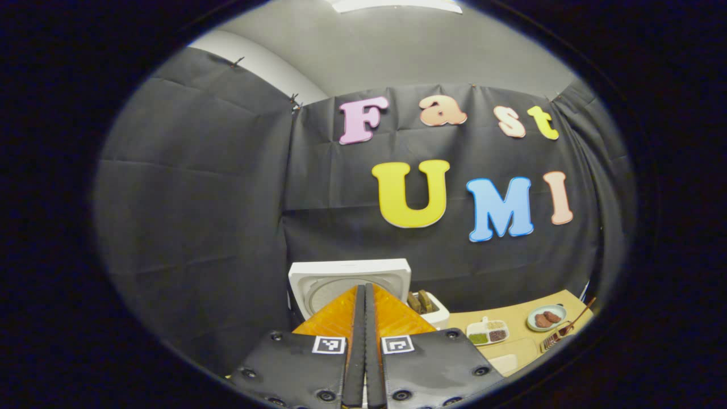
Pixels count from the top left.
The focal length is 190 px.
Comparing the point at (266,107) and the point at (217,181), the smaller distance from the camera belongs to the point at (217,181).
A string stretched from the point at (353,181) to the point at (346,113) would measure 20.4 inches.
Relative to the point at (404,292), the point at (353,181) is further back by 21.4 inches.
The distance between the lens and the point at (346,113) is 38.5 inches.
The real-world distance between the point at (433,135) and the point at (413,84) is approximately 19.3 inches.
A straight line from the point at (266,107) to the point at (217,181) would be 24.7 inches long.
